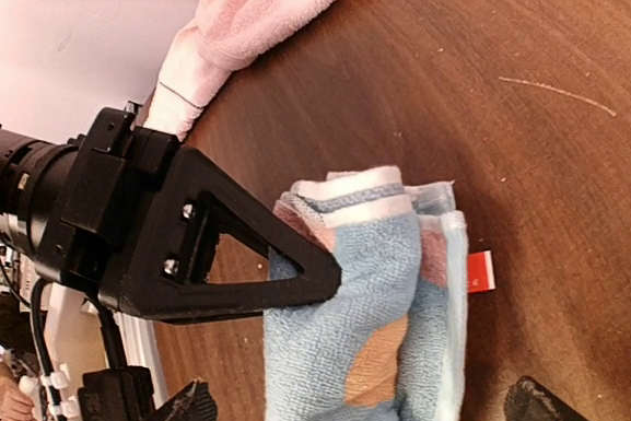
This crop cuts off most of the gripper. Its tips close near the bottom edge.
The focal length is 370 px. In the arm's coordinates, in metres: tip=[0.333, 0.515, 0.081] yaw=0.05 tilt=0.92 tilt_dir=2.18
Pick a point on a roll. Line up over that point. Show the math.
Roll: at (362, 362)
Where the gripper would land: (425, 384)
Error right in the image: about -0.014 m
Error up in the image: about 0.010 m
Image right, in the arm's axes = (cos(yaw), sin(yaw)) = (cos(0.05), sin(0.05)) = (0.999, 0.050)
Image up, in the arm's axes = (-sin(yaw), cos(yaw)) = (-0.050, 0.999)
Move = error right * image right + error up * image up = -0.014 * (0.999, 0.050) + 0.010 * (-0.050, 0.999) = (-0.014, 0.009) m
Target = tip + move = (0.333, 0.515) + (-0.014, 0.009) = (0.319, 0.524) m
Distance to move = sqrt((-0.014)^2 + 0.009^2) = 0.017 m
Lined up before the move (within 0.02 m)? 0.017 < 0.02, so yes
